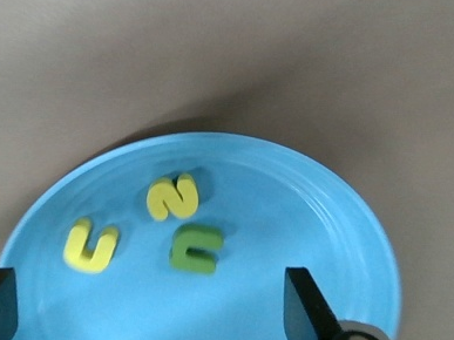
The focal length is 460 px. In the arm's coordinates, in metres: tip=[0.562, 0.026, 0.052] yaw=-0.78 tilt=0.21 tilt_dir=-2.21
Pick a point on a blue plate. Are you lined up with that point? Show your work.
Blue plate: pixel (139, 319)
Spot straight below the gripper: (155, 204)
Error right in the picture ≈ -0.011 m
Error up in the picture ≈ -0.073 m
Picture right, in the arm's axes = (cos(yaw), sin(yaw)) = (cos(-0.78), sin(-0.78)) = (0.711, -0.703)
Picture up, in the arm's axes = (-sin(yaw), cos(yaw)) = (0.703, 0.711)
Move = error right * picture right + error up * picture up = -0.011 * (0.711, -0.703) + (-0.073) * (0.703, 0.711) = (-0.059, -0.044) m
Goal = tip + move = (0.562, 0.026) + (-0.059, -0.044) = (0.503, -0.018) m
Distance to move = sqrt((-0.059)^2 + (-0.044)^2) = 0.074 m
Lined up (within 0.02 m)? 0.074 >= 0.02, so no
